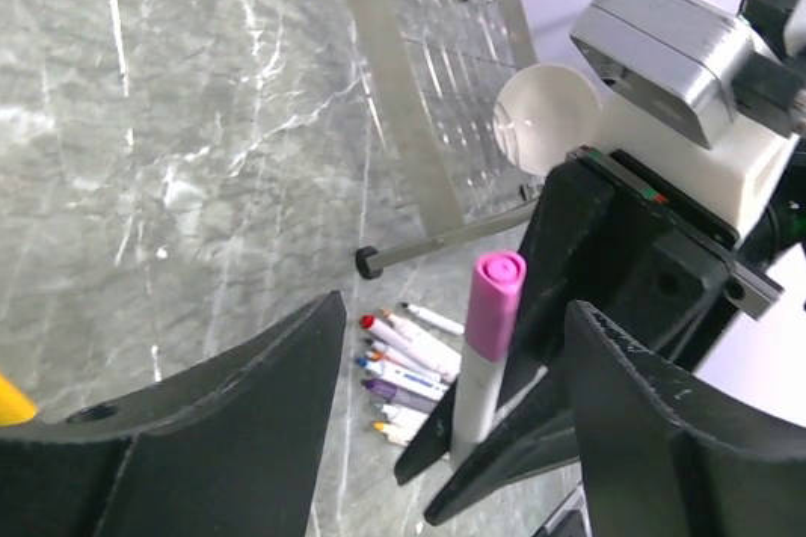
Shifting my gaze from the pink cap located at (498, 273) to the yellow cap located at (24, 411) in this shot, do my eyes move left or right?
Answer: left
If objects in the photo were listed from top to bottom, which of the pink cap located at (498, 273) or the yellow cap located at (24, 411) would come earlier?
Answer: the pink cap
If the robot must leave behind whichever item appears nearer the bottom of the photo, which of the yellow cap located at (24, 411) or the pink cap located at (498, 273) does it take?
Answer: the pink cap
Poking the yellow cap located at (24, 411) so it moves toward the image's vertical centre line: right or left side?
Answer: left
